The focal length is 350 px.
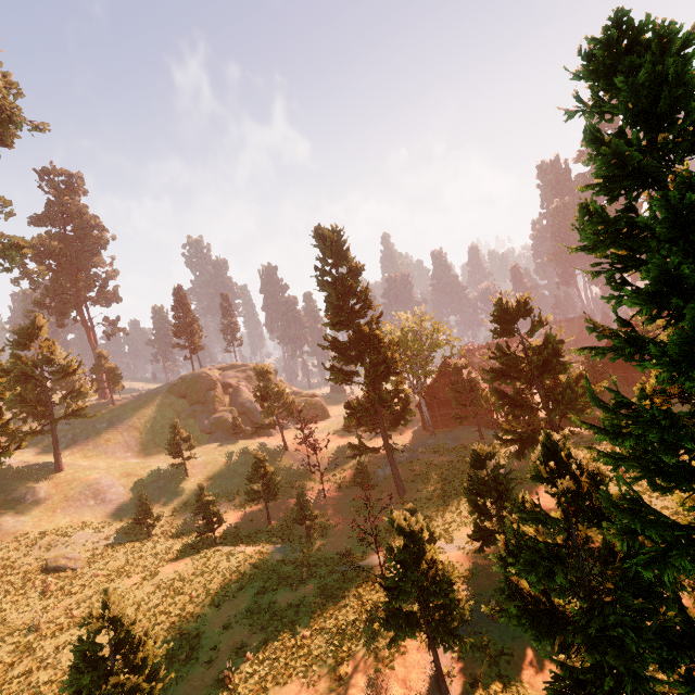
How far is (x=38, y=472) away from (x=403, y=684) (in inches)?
1639

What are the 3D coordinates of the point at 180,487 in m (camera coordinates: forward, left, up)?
(35.84, 17.19, -14.39)

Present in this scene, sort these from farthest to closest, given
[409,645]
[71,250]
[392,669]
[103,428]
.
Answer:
[71,250] > [103,428] > [409,645] > [392,669]

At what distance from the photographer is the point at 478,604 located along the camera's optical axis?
15227 millimetres

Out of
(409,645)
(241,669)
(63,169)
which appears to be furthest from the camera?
(63,169)

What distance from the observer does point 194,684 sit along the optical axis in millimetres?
14641

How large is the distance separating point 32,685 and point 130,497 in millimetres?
21332

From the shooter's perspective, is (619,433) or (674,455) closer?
(674,455)

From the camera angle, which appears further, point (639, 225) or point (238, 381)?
point (238, 381)

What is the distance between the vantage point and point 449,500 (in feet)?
90.5

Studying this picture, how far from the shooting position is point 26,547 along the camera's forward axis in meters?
25.8

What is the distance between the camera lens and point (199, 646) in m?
16.5

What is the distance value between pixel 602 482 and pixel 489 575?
41.4 ft

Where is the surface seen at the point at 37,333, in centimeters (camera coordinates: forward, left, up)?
(3697, 3298, 144)

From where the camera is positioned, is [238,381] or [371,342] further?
[238,381]

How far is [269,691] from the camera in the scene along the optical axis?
1360cm

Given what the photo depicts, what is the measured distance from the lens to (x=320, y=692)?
42.7ft

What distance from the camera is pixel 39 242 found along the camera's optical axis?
5309cm

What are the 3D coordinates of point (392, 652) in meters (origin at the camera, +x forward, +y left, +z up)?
(13.91, -1.80, -12.20)

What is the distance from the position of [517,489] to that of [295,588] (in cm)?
1697

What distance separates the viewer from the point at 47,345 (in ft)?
125

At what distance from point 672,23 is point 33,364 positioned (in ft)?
159

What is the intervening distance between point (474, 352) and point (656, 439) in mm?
56026
